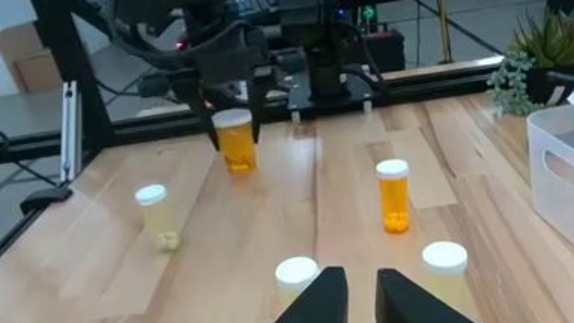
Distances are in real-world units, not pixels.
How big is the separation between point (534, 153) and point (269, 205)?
25.8cm

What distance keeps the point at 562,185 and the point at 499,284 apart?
0.092 meters

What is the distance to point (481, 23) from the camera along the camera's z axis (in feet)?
11.176

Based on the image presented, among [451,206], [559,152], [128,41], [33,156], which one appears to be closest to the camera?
[559,152]

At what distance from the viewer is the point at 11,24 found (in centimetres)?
420.4

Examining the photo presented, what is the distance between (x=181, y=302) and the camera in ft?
1.271

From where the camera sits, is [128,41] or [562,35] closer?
[128,41]

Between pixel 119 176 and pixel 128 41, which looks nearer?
pixel 128 41

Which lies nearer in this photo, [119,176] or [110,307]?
[110,307]

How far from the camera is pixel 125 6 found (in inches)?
18.15

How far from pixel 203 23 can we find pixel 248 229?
7.98 inches

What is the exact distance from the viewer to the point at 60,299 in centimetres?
42.1

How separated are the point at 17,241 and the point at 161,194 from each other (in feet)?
0.692

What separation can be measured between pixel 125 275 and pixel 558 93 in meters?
0.529

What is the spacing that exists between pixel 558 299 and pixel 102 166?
23.43 inches

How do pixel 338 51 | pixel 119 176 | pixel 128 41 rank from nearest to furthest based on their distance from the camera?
pixel 128 41, pixel 119 176, pixel 338 51

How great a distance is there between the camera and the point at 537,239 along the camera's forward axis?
1.227ft

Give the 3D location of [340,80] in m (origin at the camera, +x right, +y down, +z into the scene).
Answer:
(0.080, -0.119, 0.730)

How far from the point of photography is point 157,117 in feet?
2.581

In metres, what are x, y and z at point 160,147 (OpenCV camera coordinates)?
(-0.184, -0.018, 0.735)

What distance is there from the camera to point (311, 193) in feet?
1.704

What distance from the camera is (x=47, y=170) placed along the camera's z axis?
0.786 meters

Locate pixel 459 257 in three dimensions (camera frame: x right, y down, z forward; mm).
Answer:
(102, 57, 278)
